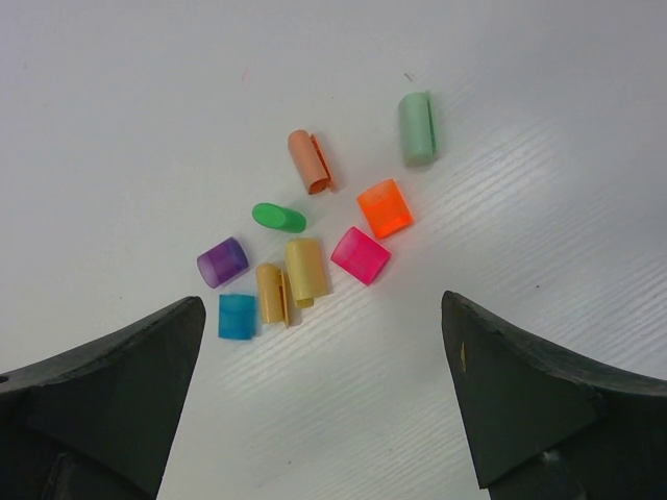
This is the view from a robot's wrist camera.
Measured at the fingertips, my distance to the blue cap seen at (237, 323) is 6.1in.
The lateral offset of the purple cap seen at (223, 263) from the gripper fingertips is 2.9in to the left.
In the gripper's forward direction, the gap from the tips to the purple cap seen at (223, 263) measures 3.9in.
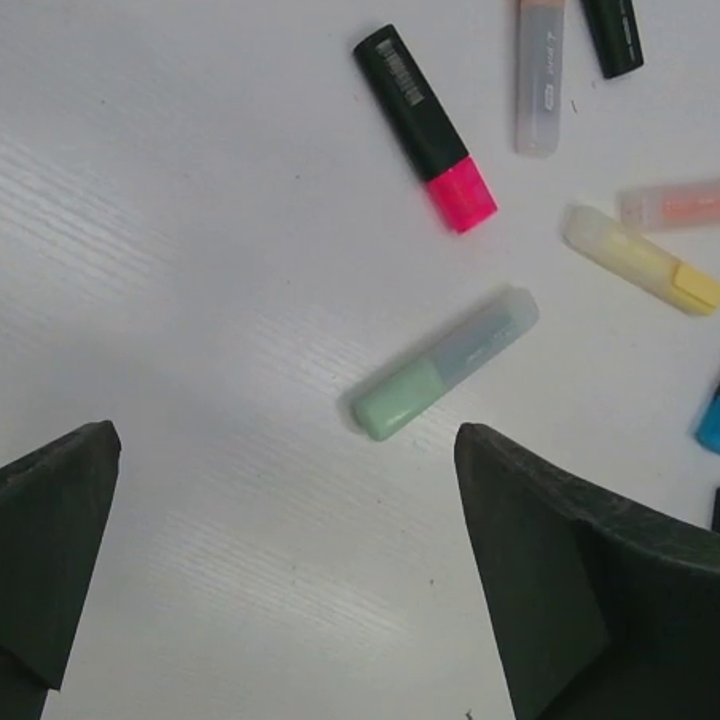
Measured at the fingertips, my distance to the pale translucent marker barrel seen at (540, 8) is 11.3in.
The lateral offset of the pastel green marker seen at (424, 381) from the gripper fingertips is 2.6in to the right.
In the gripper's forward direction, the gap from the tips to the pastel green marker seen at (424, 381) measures 4.6in.
